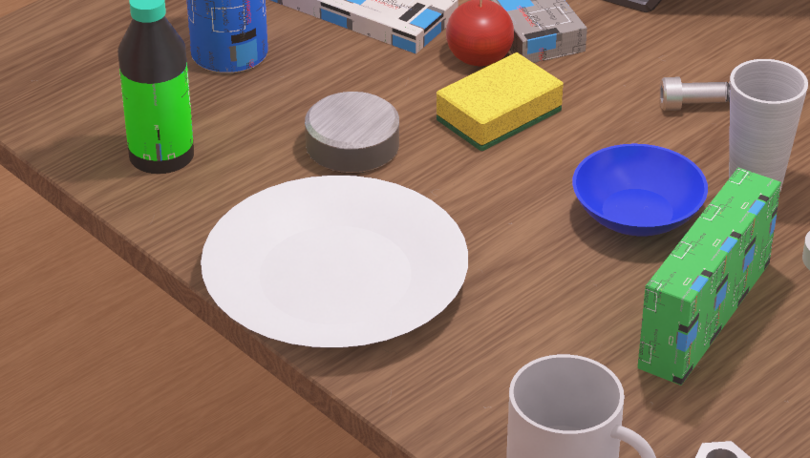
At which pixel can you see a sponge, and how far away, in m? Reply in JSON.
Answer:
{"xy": [499, 101], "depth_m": 1.882}

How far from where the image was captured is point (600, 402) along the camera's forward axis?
156.7cm

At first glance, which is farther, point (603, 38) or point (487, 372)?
point (603, 38)

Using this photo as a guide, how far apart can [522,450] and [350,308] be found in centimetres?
24.4

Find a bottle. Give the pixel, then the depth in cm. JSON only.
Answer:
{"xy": [155, 91], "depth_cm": 179.6}

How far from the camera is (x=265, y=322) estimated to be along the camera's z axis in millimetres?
1676

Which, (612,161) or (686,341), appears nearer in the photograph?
(686,341)

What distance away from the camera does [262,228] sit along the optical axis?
1776mm

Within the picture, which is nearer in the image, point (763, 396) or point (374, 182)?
point (763, 396)

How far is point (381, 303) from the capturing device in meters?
1.711

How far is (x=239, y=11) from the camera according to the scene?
6.324 feet

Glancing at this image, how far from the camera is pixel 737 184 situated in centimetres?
169.7

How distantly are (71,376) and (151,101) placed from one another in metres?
0.905

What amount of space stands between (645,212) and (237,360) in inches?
38.15

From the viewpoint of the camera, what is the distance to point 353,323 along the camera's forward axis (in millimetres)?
1691

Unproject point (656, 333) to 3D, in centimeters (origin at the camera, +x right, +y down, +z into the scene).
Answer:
(19.7, 8.2, 162.2)

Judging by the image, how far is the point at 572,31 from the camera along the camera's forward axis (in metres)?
1.980

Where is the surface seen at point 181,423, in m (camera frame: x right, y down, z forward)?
(-0.277, 0.241, 2.568)

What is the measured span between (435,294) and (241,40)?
381 mm
